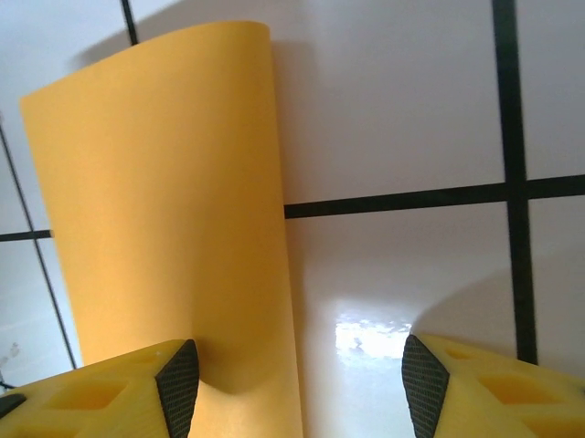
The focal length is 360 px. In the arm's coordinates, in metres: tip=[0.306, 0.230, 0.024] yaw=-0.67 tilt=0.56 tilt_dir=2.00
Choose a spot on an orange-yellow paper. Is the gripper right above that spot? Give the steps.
Orange-yellow paper: pixel (155, 140)
Where the gripper would land: (323, 330)
Offset right in the picture: about -0.039 m
Offset up in the picture: about 0.056 m
Picture right, in the arm's axes = (cos(yaw), sin(yaw)) = (cos(-0.67), sin(-0.67)) = (0.784, -0.621)
Picture up, in the arm's axes = (-sin(yaw), cos(yaw)) = (0.621, 0.784)
Move = offset right * picture right + offset up * picture up = -0.039 * (0.784, -0.621) + 0.056 * (0.621, 0.784) = (0.004, 0.068) m
New position = tip + move = (0.306, 0.230) + (0.004, 0.068) = (0.310, 0.298) m
Distance to move = sqrt(0.004^2 + 0.068^2) = 0.068 m
Lined up (within 0.02 m)? 0.068 >= 0.02, so no
